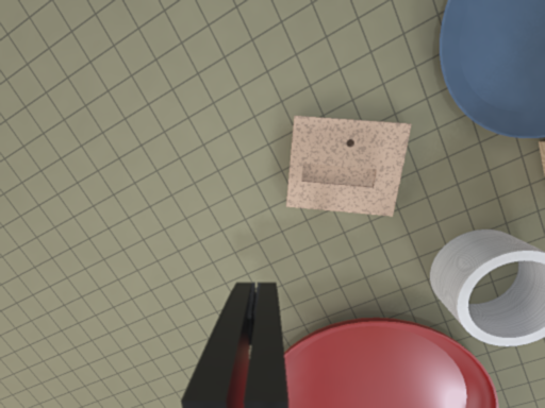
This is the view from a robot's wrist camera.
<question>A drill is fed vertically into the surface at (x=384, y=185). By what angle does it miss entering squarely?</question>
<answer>About 0°.</answer>
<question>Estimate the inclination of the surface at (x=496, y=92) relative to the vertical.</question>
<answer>About 90°.</answer>
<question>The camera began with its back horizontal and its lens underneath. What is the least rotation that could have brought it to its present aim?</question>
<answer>About 16°.</answer>
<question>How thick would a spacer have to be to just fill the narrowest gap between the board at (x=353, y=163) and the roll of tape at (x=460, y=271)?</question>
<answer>About 7cm.</answer>
